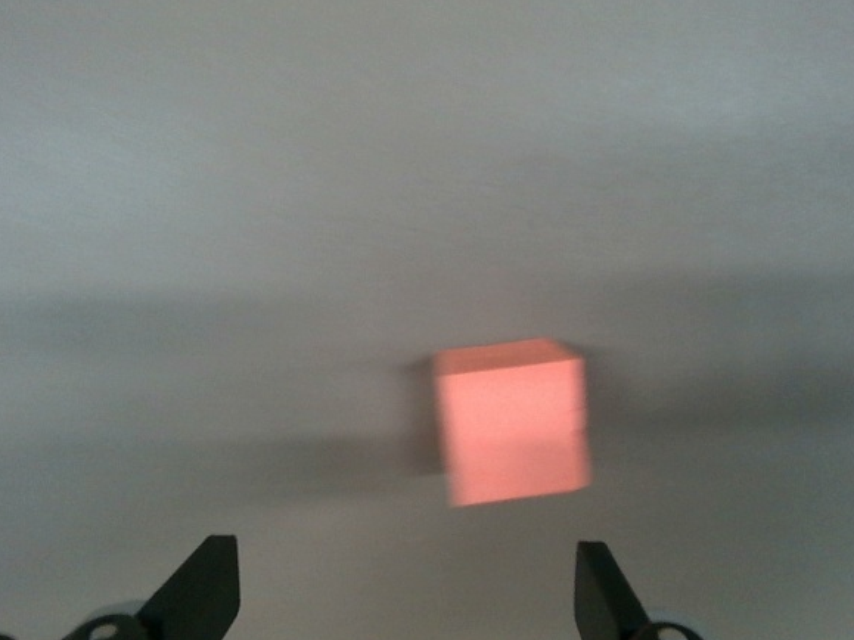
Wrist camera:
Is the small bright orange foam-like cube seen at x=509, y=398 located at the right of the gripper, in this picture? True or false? true
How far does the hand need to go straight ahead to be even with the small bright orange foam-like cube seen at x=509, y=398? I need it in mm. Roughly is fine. 91 millimetres
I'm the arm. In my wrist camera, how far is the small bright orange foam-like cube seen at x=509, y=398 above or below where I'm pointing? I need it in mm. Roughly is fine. up by 36 millimetres
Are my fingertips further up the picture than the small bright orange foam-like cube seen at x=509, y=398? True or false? false
